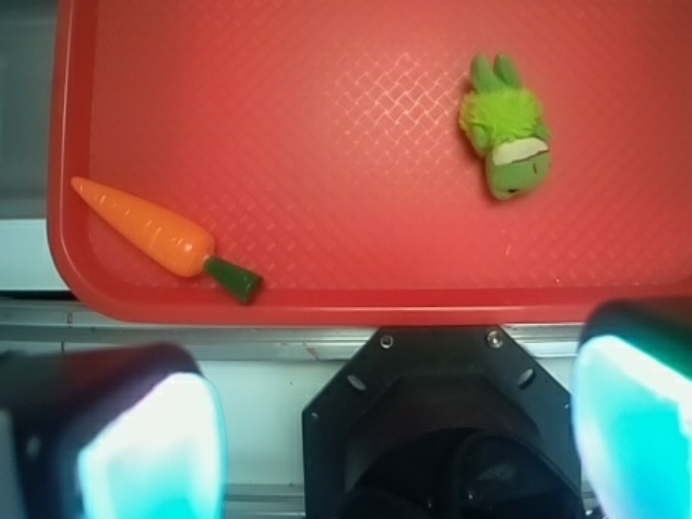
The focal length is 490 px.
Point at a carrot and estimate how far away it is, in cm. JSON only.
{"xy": [164, 236], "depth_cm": 25.0}
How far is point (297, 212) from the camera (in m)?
0.28
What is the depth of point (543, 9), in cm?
29.3
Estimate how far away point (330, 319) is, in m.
0.27
